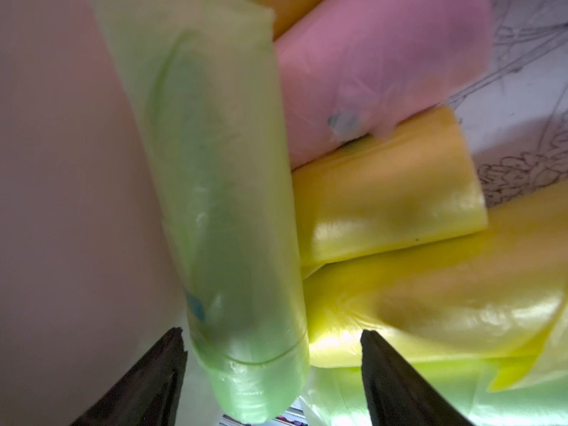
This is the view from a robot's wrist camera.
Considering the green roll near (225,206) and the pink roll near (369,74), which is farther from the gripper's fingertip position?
The pink roll
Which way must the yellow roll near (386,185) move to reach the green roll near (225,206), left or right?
Left
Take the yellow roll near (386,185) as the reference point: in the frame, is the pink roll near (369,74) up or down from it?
Up
